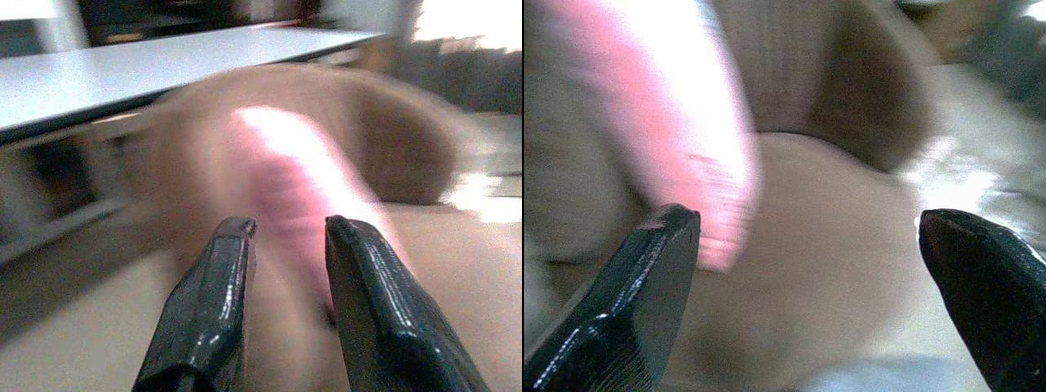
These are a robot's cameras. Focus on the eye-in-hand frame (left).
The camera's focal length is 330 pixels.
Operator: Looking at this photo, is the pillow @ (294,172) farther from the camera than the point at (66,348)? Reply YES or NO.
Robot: NO
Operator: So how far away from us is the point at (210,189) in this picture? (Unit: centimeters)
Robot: approximately 43.3 centimeters
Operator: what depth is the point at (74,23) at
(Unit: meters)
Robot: approximately 1.047 meters
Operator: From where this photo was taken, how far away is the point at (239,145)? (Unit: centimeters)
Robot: approximately 46.6 centimeters
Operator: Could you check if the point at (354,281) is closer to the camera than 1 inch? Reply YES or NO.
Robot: NO
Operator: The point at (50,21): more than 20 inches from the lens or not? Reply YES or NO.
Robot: YES
